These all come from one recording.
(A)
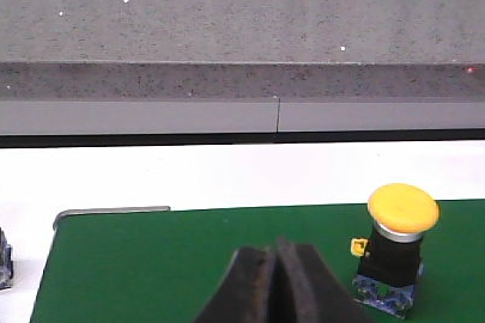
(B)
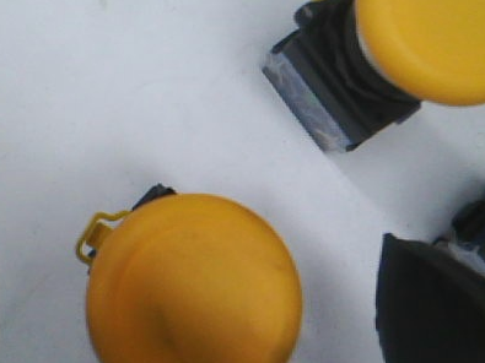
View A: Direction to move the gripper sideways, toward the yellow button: right.
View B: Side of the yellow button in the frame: right.
